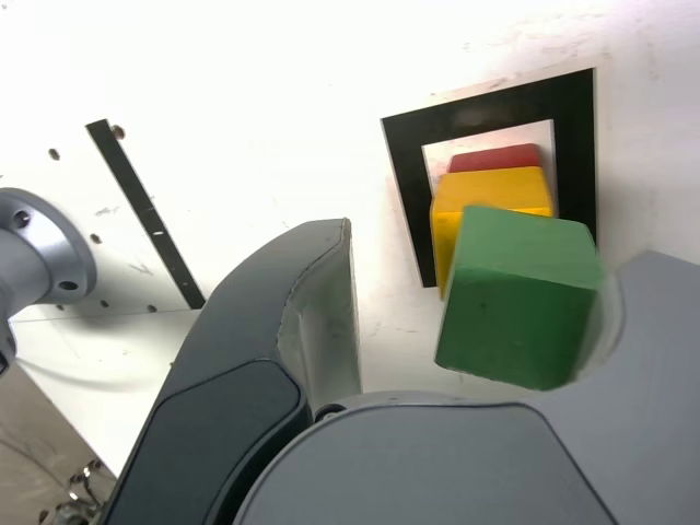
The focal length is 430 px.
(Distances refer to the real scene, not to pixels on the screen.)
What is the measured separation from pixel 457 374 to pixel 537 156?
163 mm

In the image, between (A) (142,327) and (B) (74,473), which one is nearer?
(A) (142,327)

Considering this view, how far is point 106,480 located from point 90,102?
2609mm

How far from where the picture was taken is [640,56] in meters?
0.175

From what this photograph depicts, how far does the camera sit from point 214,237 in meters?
0.293

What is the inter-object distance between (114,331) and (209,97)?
0.252m

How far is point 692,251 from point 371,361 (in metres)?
0.201

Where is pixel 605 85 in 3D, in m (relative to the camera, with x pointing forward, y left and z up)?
(0.184, -0.113, 0.077)

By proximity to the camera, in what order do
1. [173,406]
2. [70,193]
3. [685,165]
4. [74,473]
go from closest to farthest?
[173,406]
[685,165]
[70,193]
[74,473]

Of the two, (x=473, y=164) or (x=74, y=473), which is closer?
(x=473, y=164)

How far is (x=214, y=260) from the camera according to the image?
0.304 m

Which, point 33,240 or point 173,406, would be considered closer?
point 173,406

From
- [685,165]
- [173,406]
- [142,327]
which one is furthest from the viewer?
[142,327]

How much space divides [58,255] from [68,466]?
9.002ft

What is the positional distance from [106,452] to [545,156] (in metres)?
0.595

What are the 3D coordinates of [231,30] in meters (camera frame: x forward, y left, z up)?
(0.216, 0.059, 0.119)

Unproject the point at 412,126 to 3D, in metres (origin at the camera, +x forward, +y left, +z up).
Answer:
(0.216, -0.034, 0.069)

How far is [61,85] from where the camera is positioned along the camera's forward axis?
262 millimetres

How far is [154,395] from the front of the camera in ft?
1.398

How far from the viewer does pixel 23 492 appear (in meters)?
2.586

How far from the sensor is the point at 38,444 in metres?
2.375

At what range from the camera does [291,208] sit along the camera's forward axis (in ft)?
0.862

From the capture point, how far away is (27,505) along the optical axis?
263.8cm
